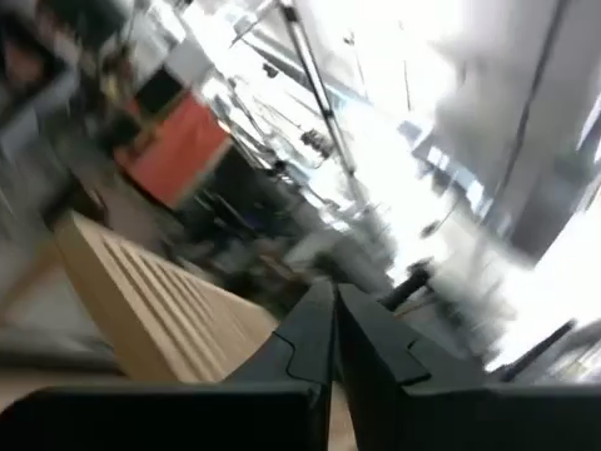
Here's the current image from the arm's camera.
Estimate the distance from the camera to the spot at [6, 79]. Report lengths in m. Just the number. 2.91
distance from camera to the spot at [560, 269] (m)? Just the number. 3.97
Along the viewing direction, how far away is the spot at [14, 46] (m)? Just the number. 2.81
